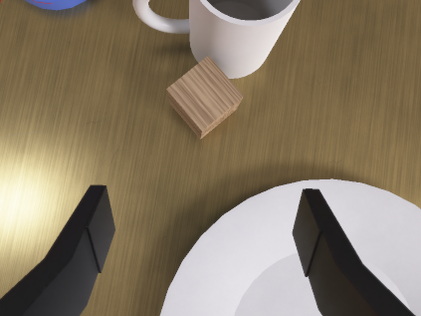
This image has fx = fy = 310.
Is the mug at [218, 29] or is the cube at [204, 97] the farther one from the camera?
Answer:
cube
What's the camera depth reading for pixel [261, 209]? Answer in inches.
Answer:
8.9
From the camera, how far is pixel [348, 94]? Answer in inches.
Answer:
10.0
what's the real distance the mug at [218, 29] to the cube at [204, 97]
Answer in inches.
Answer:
1.8
